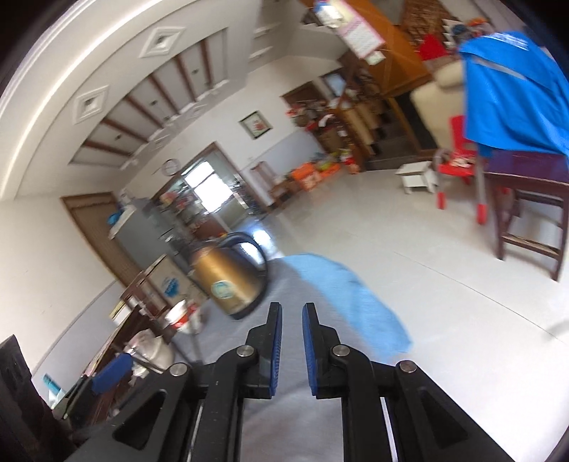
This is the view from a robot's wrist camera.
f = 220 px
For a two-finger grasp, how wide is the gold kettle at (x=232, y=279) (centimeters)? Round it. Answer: 19 centimeters.
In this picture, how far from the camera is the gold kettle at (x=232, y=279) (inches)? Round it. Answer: 22 inches.
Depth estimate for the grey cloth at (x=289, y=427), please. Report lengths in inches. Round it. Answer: 9 inches.
